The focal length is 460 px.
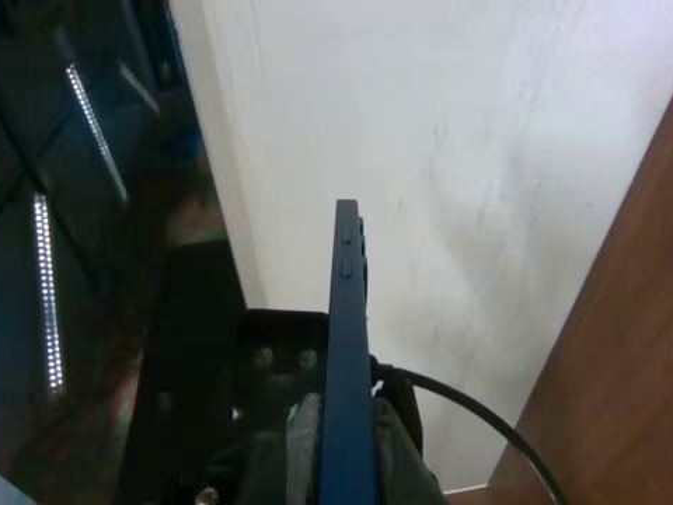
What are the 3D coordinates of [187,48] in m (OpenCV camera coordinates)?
(-0.098, -0.135, 0.303)

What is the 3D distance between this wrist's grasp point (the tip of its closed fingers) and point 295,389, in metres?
0.099

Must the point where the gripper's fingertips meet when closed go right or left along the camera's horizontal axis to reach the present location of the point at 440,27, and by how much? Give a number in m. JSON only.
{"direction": "right", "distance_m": 0.068}

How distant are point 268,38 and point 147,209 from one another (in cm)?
226.1

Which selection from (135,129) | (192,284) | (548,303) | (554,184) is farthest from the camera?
(135,129)

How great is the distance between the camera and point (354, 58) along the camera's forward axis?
318 mm

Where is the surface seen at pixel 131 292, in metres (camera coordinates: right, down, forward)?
(-0.975, 0.190, 2.210)

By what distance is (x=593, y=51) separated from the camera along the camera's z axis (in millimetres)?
334

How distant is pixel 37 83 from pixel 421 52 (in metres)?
2.127

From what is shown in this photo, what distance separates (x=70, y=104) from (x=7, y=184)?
17.05 inches

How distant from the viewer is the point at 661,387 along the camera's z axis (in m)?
0.411

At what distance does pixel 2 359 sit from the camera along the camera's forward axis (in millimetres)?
1805

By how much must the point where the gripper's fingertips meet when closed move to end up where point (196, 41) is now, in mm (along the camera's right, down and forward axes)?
(-95, -172, 205)

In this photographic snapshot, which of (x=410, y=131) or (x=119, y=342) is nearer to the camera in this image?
(x=410, y=131)

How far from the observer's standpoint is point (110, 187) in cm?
224.5

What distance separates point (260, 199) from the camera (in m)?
0.386

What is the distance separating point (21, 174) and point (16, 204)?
129 millimetres

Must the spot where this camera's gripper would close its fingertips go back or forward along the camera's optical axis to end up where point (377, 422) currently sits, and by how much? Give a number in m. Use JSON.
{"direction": "back", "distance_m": 0.017}

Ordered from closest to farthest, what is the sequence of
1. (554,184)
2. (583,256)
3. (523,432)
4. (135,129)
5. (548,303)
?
(554,184)
(583,256)
(548,303)
(523,432)
(135,129)

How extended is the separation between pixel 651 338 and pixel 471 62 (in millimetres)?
314

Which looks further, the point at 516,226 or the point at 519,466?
the point at 519,466

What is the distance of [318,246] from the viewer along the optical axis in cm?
42.7

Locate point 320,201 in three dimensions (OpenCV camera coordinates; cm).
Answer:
(-1.3, -4.4, 39.5)

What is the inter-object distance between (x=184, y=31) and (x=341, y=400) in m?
0.293

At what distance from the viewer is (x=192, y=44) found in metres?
0.301

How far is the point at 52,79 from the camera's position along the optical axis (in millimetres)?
1958

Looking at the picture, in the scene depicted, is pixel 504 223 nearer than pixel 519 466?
Yes
